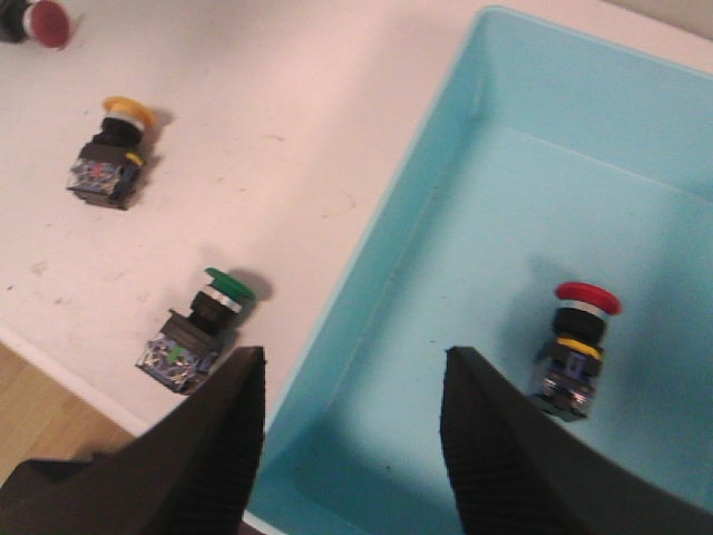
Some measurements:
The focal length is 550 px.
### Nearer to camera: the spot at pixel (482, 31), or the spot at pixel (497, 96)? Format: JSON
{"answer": "spot at pixel (482, 31)"}

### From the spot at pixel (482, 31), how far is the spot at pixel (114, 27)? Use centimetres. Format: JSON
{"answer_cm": 30}

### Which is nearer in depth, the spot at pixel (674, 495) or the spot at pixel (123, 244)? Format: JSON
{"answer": "spot at pixel (674, 495)"}

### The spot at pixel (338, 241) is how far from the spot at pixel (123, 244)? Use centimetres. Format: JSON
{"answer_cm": 15}

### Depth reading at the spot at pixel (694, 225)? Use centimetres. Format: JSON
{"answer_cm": 38}

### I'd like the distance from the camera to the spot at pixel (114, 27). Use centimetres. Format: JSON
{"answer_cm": 46}

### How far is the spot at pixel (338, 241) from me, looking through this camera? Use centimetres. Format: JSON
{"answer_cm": 39}

